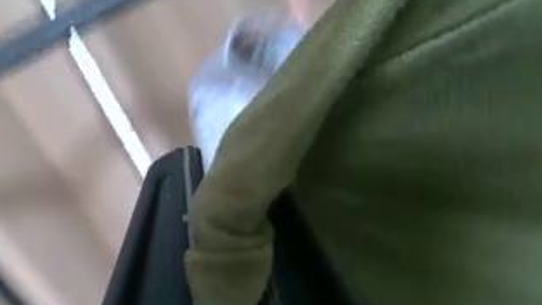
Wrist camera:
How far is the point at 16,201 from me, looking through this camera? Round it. 28 inches
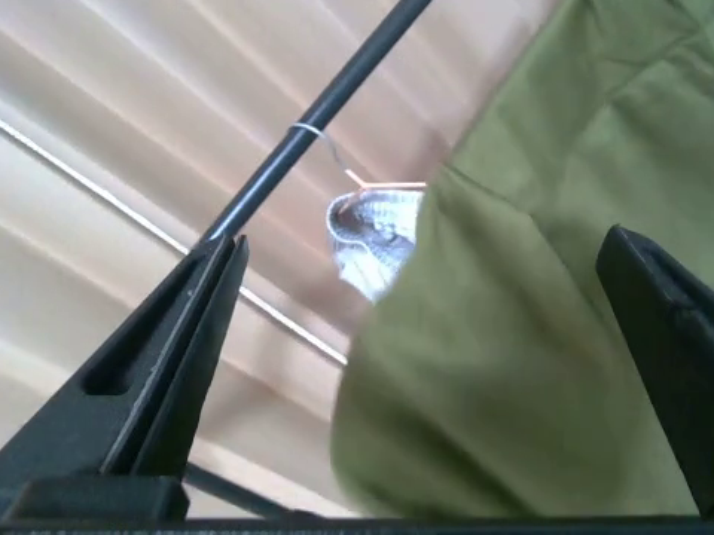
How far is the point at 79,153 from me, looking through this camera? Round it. 23 inches
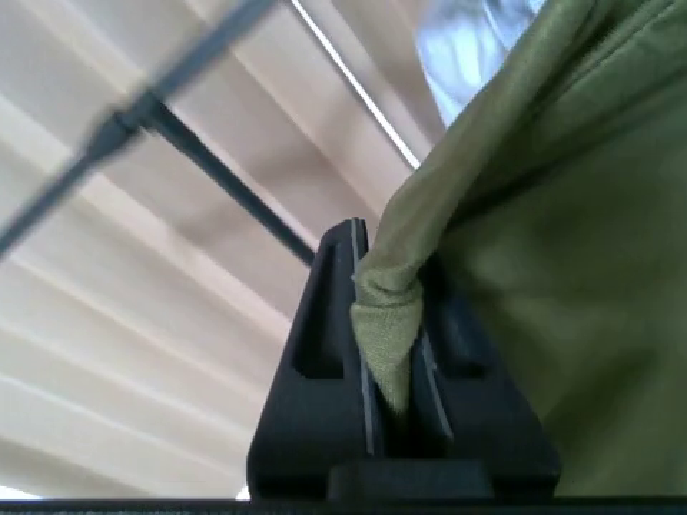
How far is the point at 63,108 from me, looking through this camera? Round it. 26 inches
